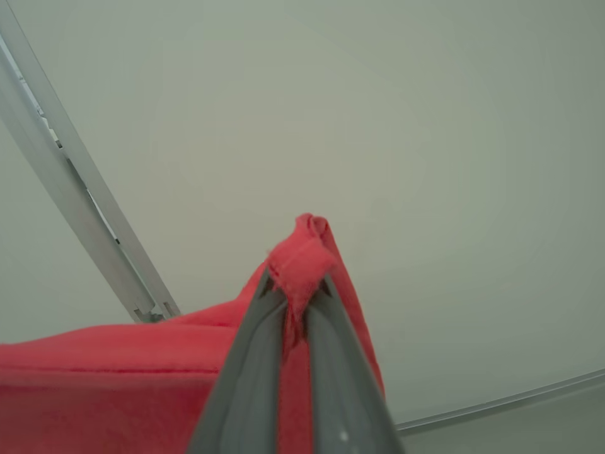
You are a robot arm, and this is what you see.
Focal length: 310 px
Length of the straight line joining the surface at x=573, y=91 and the surface at x=285, y=86? In mm, please.
Answer: Around 383 mm.
I want the depth gap: how far behind the surface at x=566, y=64 is the surface at x=429, y=422? In mm, please.
Answer: Around 190 mm.
The surface at x=309, y=21 — depth? In mm, please.
Answer: Around 363 mm.
distance from camera to the surface at x=465, y=404? In mm, please.
Answer: Around 602 mm.
In this picture, how far from the camera is the surface at x=454, y=62? In mm, please.
Answer: Around 392 mm.
